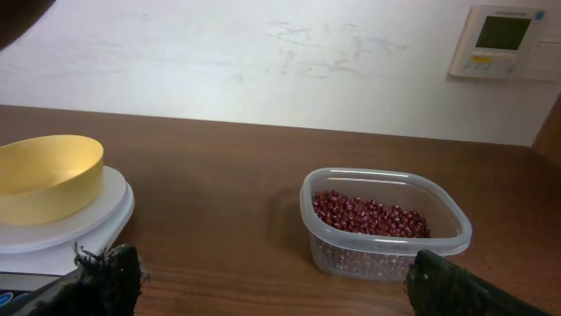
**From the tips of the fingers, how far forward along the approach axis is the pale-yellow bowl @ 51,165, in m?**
about 0.223 m

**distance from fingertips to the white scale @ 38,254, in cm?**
about 28.6 cm

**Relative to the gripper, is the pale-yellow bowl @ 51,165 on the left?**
yes

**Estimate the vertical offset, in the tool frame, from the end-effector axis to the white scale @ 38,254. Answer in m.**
down 0.121 m

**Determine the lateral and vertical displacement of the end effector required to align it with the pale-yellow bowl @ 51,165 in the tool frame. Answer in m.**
left 0.268 m; down 0.075 m

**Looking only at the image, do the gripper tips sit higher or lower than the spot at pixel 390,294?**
higher

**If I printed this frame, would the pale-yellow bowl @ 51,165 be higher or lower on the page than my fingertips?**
higher

